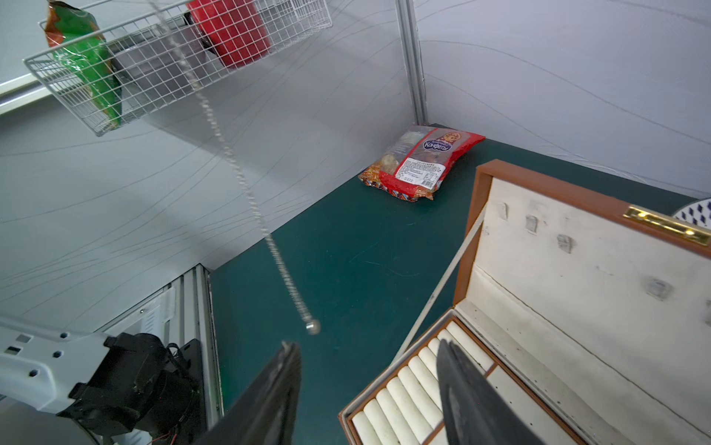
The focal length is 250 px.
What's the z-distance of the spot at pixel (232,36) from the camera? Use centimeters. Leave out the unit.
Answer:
37.0
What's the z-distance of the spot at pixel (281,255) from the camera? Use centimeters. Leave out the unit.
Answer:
56.0
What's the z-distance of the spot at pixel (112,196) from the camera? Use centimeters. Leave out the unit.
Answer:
47.3
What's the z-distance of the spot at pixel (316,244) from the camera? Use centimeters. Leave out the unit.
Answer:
55.5
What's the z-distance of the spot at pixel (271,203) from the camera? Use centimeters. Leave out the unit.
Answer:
64.7
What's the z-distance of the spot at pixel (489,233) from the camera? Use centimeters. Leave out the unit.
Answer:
25.1
